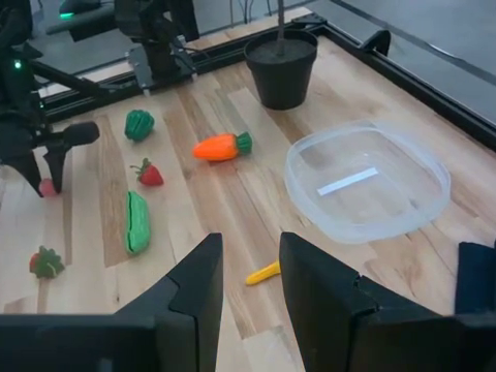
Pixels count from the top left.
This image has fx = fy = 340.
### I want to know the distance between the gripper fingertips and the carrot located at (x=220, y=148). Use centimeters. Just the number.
40

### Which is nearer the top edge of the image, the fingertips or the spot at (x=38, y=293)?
the fingertips

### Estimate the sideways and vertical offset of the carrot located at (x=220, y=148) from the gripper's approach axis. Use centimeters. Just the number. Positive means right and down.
[-1, 7]

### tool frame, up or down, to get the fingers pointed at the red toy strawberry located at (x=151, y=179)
down

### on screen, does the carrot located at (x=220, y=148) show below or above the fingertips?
above

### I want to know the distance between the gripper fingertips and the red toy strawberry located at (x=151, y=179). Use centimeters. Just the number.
41

